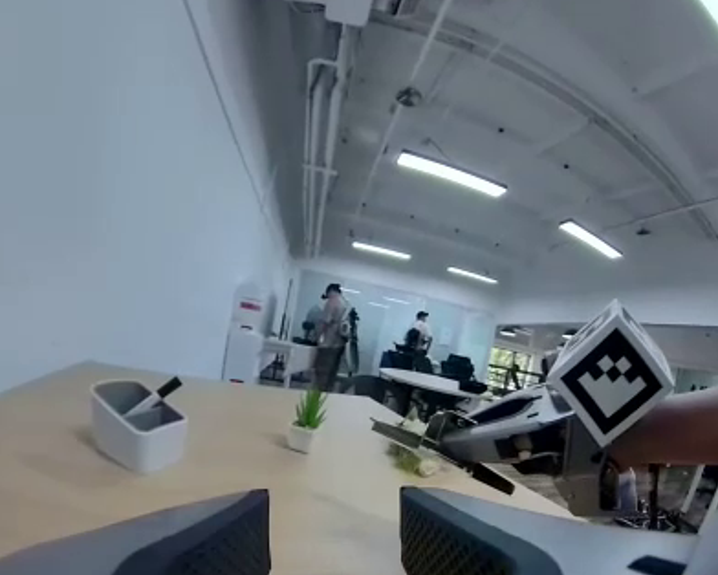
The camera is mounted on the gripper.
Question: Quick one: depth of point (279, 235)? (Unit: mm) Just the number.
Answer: 4250

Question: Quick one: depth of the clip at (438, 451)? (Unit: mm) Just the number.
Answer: 224

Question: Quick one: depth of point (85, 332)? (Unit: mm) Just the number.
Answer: 653

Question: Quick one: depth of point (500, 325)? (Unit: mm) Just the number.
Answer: 5020

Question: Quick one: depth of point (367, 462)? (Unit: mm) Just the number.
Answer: 429

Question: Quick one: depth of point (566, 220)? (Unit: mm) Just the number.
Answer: 3179

